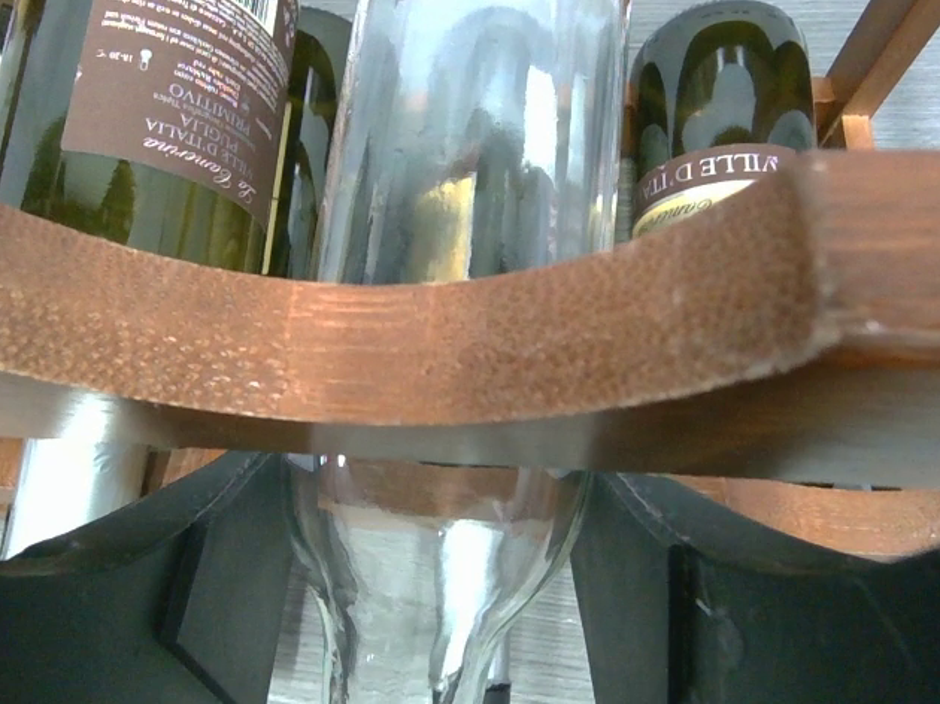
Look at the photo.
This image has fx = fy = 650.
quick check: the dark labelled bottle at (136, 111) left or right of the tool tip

Hmm, left.

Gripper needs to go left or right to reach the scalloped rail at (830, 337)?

Right for the scalloped rail at (830, 337).

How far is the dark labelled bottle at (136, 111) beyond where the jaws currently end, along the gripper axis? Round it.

About 3 in along the axis.

